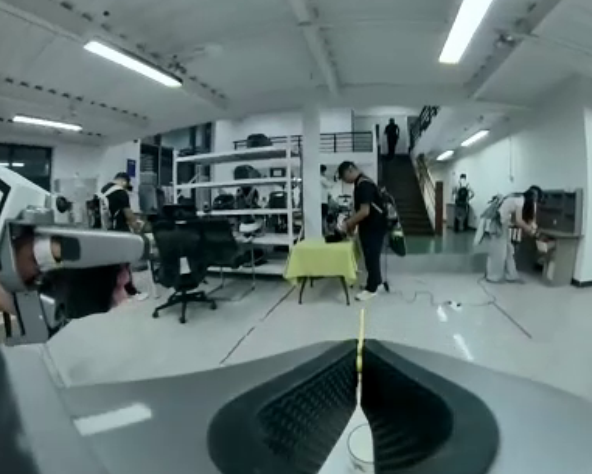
Q: Less than 3.9 feet between the lens and the spot at [302, 303]?
A: nope
Q: How far off is the spot at [563, 229] from whoever took this picture? Tell me briefly.
A: Looks like 6 feet.
Q: The spot at [275, 94] is it farther from camera than the spot at [230, 66]?
A: yep
Q: Less than 6 feet from the camera: is that where the yellow-covered table located at [320, 260] is?
A: nope
